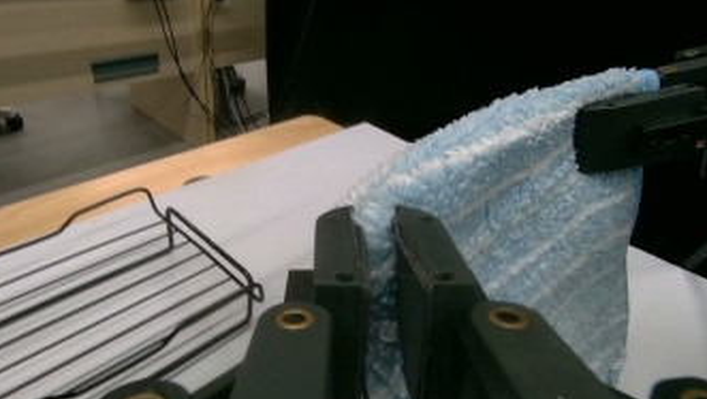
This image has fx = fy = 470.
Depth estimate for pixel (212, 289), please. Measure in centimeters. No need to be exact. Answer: approximately 35 centimeters
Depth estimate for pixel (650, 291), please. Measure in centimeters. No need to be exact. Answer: approximately 42 centimeters
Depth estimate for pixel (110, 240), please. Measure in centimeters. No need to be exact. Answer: approximately 39 centimeters
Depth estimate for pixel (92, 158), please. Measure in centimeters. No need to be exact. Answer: approximately 161 centimeters
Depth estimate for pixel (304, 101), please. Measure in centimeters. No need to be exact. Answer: approximately 154 centimeters
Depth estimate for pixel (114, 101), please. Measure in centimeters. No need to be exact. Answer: approximately 205 centimeters
